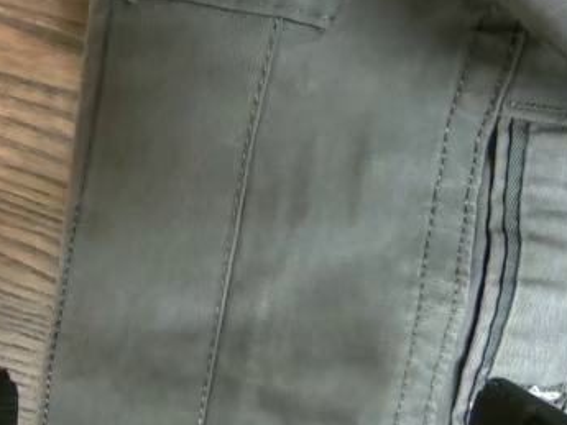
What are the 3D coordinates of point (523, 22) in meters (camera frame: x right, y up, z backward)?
(0.061, 0.049, -0.139)

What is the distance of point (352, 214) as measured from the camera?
5.70 inches

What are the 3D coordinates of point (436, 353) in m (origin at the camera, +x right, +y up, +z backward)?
(0.043, -0.040, -0.156)

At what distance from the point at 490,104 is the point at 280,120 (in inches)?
2.22

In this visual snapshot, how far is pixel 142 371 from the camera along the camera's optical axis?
0.147m

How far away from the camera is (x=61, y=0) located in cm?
12.3

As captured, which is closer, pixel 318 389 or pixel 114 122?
pixel 114 122

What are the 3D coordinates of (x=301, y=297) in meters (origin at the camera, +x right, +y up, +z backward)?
(0.005, -0.023, -0.148)

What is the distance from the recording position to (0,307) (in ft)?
0.451

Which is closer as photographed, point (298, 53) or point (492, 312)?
point (298, 53)

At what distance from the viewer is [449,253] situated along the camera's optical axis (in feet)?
0.493

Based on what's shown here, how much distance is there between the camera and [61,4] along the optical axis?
123 millimetres

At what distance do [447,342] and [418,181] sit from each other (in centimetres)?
4.8

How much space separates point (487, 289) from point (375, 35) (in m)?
0.077

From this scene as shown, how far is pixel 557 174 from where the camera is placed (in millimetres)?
152

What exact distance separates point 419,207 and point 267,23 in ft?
0.206

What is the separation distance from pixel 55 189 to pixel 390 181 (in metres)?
0.087

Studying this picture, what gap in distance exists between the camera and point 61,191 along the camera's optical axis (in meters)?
0.133

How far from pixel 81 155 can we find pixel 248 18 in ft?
0.177

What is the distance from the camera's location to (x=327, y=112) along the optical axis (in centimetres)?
13.9
